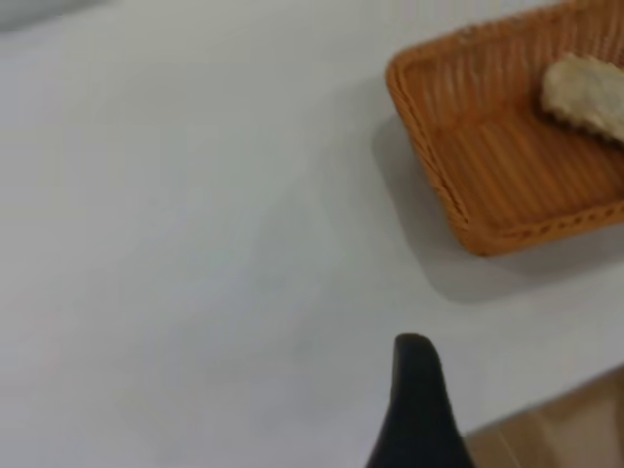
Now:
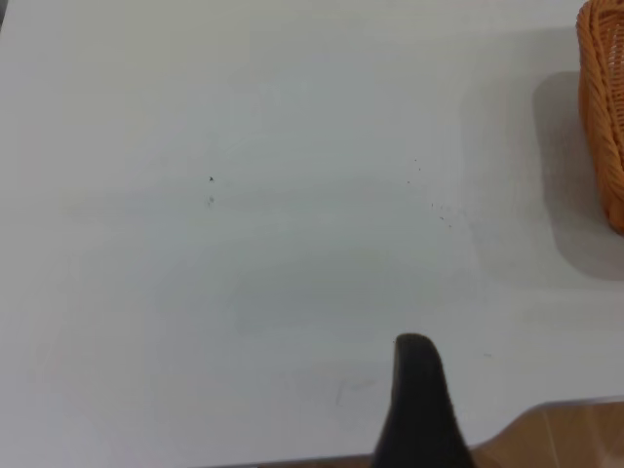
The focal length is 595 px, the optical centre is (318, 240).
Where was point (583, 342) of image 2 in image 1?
[475, 370]
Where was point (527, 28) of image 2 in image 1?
[349, 81]
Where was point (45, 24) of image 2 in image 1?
out of view
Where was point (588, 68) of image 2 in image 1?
[406, 124]
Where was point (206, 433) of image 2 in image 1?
out of view
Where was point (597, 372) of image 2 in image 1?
[494, 395]
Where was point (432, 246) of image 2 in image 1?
[319, 317]
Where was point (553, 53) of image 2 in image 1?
[377, 99]
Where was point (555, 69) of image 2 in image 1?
[383, 115]
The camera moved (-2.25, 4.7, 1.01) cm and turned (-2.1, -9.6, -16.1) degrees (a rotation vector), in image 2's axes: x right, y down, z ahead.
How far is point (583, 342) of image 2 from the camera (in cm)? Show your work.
In image 1: (475, 370)
Lens distortion: small
Without the rotation = (475, 370) rotated by (2.1, 9.6, 16.1) degrees = (542, 408)
Shift in y = 408 − 342 = 66 px
Pixels from centre = 408 − 240 = 168 px
Depth = (focal length × move down − pixels from centre × move ahead) ÷ shift = (595 × 4.7 − 168 × 1.01) ÷ 66 = (2796.5 − 169.68) ÷ 66 = 2626.82 ÷ 66 = 39.8 cm
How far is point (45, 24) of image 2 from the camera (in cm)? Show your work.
In image 1: out of view, so can't triangulate
Estimated depth ≈ 58.5 cm
